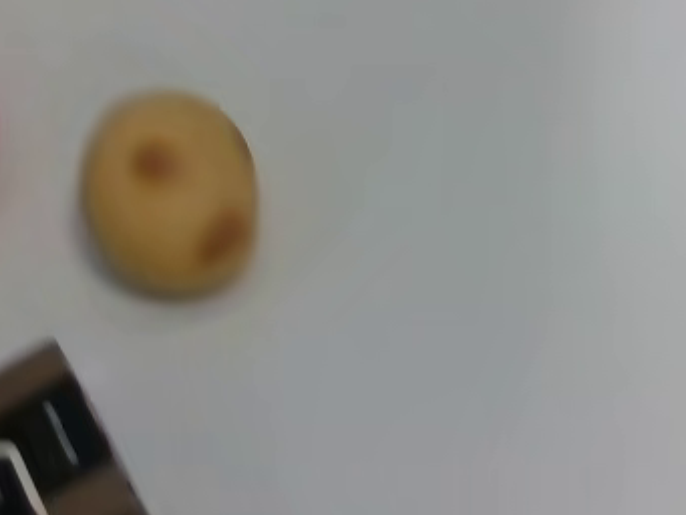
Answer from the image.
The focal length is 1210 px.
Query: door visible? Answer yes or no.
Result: no
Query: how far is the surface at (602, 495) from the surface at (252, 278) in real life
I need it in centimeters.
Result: about 13.8 centimeters
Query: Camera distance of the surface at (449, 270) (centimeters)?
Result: about 41.7 centimeters
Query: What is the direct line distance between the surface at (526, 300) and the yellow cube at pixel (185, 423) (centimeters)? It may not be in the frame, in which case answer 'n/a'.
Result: n/a
